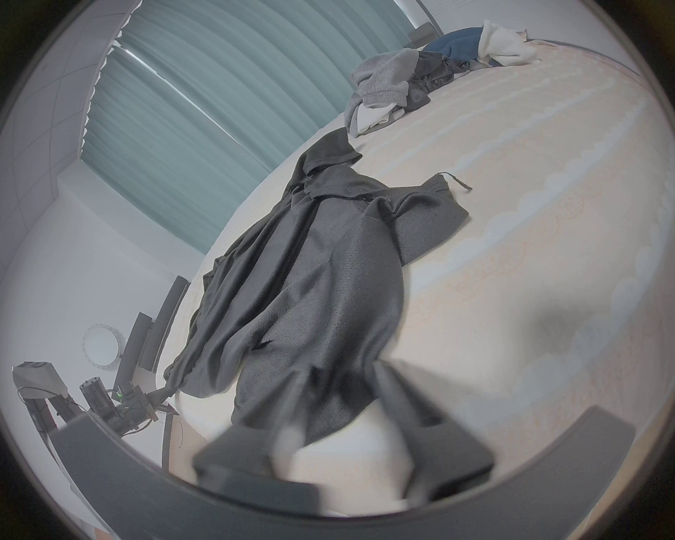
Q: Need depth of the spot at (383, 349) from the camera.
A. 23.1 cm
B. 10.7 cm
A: B
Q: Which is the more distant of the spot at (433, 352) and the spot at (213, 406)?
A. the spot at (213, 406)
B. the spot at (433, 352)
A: A
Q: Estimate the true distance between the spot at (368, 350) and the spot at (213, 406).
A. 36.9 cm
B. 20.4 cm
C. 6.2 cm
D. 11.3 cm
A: B
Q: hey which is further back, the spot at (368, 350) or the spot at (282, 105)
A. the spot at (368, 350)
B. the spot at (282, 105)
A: B
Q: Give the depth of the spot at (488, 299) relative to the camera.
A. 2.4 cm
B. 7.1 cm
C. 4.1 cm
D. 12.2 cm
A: B
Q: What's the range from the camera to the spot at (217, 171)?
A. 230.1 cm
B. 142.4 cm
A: B
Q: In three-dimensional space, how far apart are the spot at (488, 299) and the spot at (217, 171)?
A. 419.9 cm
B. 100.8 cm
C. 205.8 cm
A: C
